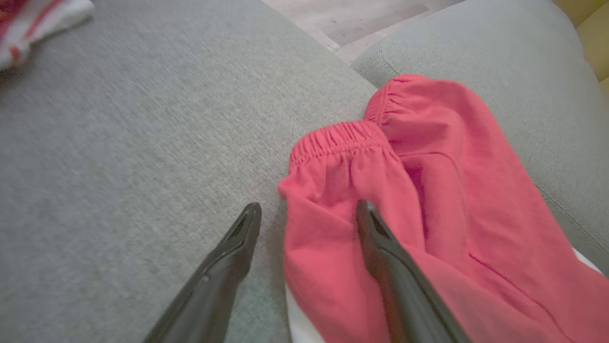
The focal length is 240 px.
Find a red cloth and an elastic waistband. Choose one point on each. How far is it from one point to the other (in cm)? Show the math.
Red cloth: at (424, 160), depth ≈ 12.0 cm
Elastic waistband: at (341, 137), depth ≈ 11.4 cm
Offset in the image plane ≈ 4.5 cm
Depth offset = 12.0 - 11.4 = 0.6 cm
Total distance = √(offset in the image plane² + depth offset²) = √(4.5² + 0.6²) = 4.5 cm
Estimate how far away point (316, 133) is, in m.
0.115
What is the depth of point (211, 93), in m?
0.143
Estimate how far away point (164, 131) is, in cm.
12.0
